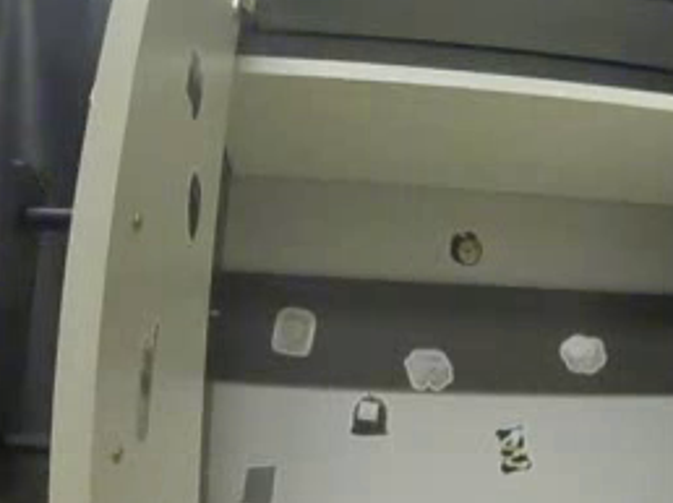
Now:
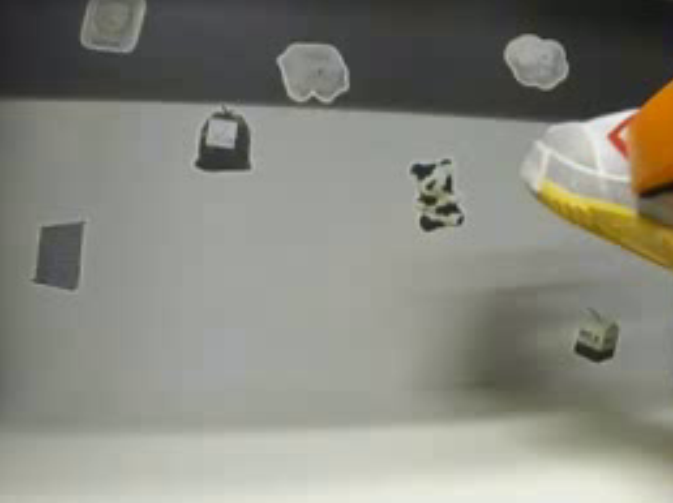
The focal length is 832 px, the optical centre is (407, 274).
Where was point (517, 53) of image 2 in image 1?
[569, 349]
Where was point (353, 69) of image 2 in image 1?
[455, 366]
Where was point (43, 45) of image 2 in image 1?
[246, 349]
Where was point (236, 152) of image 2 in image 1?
[377, 423]
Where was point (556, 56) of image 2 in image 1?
[597, 349]
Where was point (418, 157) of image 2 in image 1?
[501, 424]
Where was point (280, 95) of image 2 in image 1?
[406, 385]
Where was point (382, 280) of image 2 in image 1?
out of view
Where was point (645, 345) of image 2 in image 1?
out of view
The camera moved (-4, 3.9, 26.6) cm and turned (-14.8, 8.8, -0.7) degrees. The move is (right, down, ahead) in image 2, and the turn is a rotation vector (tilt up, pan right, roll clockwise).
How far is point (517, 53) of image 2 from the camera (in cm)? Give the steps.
In image 1: (569, 349)
Lens distortion: too large to triangulate
Depth by eye ≈ 54.4 cm
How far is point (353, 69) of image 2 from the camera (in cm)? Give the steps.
In image 1: (455, 366)
Lens distortion: too large to triangulate
Depth by eye ≈ 51.6 cm
